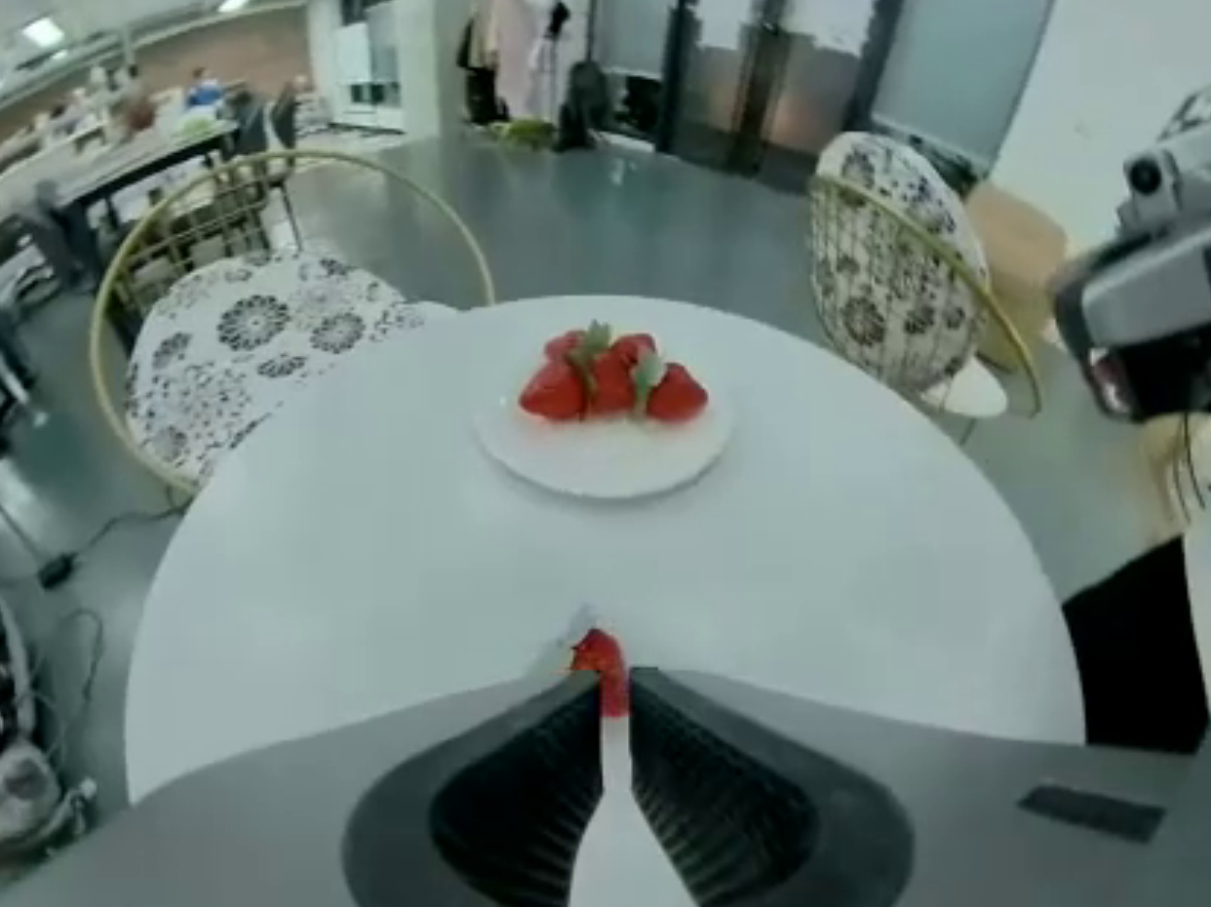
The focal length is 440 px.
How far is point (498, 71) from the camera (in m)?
3.07
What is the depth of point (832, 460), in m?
0.25
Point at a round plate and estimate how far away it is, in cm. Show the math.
Location: (601, 457)
Edge pixels: (477, 432), (719, 447)
Apparent span = √((719 − 477)² + (447 − 432)²) = 242 px
Actual span ≈ 13.3 cm
Distance from the camera = focal length × actual span ÷ apparent span = 440 × 13.3 ÷ 242 = 24.2 cm
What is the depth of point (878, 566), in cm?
20.2
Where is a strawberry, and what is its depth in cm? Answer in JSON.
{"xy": [557, 393], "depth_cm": 23.6}
